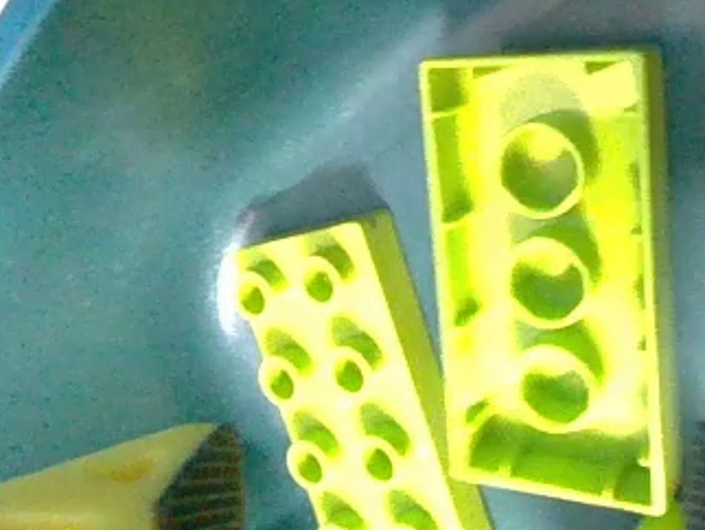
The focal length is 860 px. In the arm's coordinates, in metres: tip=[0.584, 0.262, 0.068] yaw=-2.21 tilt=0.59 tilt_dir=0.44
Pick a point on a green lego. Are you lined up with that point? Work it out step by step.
Green lego: at (544, 143)
Going straight down, the gripper lands at: (576, 362)
Gap right in the picture ≈ -0.005 m
Gap up in the picture ≈ 0.030 m
Picture right, in the arm's axes = (cos(yaw), sin(yaw)) = (cos(-2.21), sin(-2.21)) = (-0.597, -0.803)
Picture up, in the arm's axes = (-sin(yaw), cos(yaw)) = (0.803, -0.597)
Move = gap right · picture right + gap up · picture up = -0.005 · (-0.597, -0.803) + 0.030 · (0.803, -0.597) = (0.027, -0.014) m
Goal = tip + move = (0.584, 0.262) + (0.027, -0.014) = (0.611, 0.248) m
Distance to move = √(0.027² + (-0.014)²) = 0.030 m
Lined up (within 0.02 m)? 0.030 ≥ 0.02, so no
